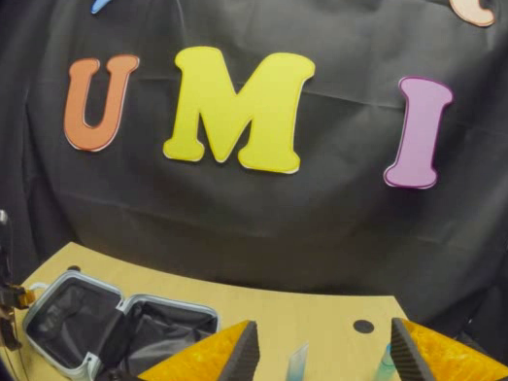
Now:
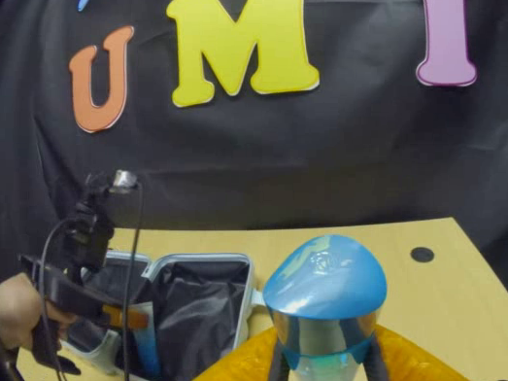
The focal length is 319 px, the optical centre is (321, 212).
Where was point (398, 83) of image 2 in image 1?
[366, 181]
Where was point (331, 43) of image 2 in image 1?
[316, 134]
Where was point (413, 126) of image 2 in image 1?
[372, 216]
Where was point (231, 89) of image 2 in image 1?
[219, 156]
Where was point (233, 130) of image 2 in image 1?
[213, 193]
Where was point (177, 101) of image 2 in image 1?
[167, 151]
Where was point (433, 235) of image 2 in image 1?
[375, 310]
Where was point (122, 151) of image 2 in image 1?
[104, 178]
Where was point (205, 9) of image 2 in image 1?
[211, 70]
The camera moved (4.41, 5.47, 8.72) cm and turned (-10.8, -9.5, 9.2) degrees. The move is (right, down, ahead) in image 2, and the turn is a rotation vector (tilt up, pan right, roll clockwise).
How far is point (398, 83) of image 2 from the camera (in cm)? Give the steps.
Same point in image 1: (366, 181)
Lens distortion: too large to triangulate
Estimated depth ≈ 66.2 cm
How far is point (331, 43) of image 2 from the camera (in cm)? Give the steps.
Same point in image 1: (316, 134)
Lens distortion: too large to triangulate
Estimated depth ≈ 62.3 cm
